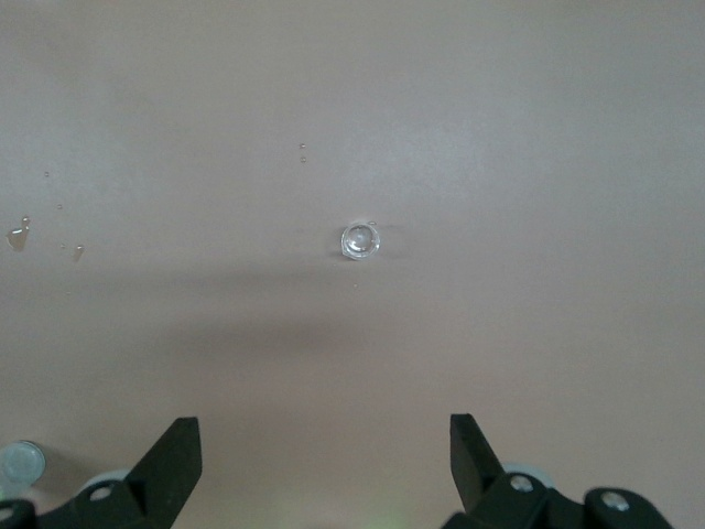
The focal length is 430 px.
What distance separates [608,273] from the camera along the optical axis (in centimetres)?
63.0

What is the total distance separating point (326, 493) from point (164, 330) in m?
0.36

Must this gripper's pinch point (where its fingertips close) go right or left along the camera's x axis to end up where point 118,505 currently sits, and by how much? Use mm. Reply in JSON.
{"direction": "left", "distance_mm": 46}

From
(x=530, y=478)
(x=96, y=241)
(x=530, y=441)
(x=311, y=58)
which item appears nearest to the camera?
(x=530, y=478)

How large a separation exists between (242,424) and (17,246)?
1.418ft

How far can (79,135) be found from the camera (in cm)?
60.6

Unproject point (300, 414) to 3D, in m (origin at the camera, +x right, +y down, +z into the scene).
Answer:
(-0.086, 0.232, 0.665)

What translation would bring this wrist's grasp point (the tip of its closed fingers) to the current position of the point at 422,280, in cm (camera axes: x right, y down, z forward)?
(11.0, -3.9, 47.0)

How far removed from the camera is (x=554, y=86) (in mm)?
593

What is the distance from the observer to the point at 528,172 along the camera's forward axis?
0.61m

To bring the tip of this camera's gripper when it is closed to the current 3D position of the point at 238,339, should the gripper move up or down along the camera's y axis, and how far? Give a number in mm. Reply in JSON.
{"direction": "down", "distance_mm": 52}

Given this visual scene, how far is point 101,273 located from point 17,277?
5.11 inches

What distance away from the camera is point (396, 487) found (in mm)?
682

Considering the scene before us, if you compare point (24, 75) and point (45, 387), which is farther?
point (45, 387)

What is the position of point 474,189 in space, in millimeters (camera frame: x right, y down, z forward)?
(171, -111, 614)

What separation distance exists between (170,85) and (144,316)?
340mm

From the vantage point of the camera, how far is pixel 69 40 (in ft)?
1.93

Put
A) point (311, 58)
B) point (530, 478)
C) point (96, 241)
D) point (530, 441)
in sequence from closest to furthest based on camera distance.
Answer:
point (530, 478) → point (311, 58) → point (96, 241) → point (530, 441)

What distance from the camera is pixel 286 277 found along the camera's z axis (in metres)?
0.63

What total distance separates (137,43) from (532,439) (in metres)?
0.83

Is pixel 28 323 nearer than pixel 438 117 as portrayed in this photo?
No

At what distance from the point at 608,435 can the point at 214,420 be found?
2.041 ft

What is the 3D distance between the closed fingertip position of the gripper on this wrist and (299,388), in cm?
51.7

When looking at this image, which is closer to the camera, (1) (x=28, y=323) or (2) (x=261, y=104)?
(2) (x=261, y=104)

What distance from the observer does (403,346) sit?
648 millimetres

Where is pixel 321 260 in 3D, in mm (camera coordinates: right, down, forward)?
(-51, -8, 630)

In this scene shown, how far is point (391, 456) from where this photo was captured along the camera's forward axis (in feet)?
2.21
